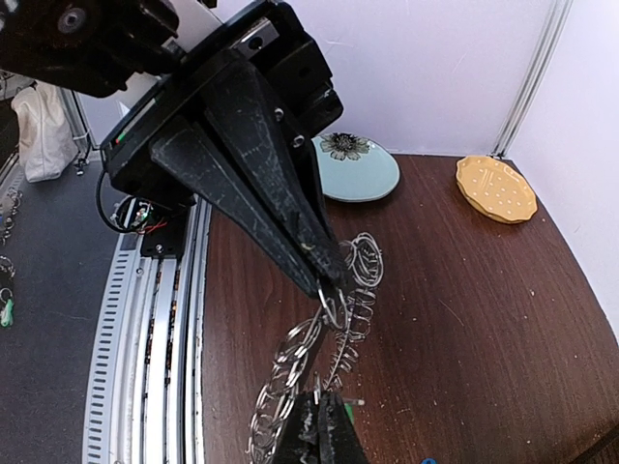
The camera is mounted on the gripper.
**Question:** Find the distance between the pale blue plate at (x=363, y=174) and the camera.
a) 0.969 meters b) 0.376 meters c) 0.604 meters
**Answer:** c

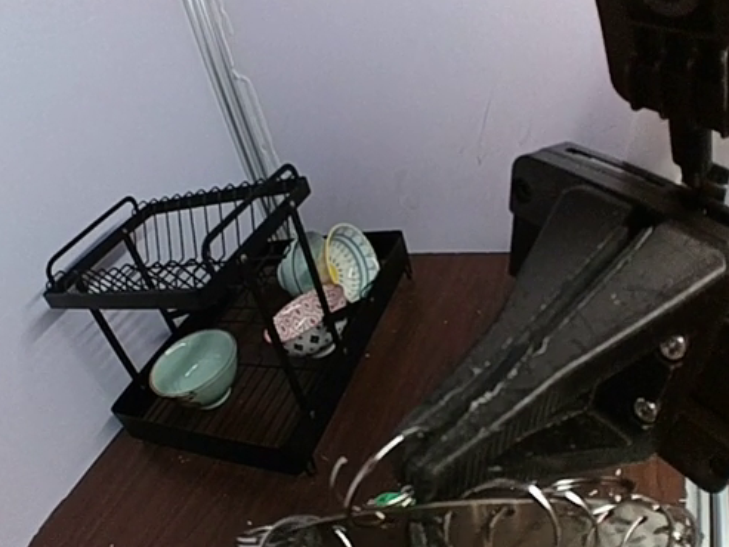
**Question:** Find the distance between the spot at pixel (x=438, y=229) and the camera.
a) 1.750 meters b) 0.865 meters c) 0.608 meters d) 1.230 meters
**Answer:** b

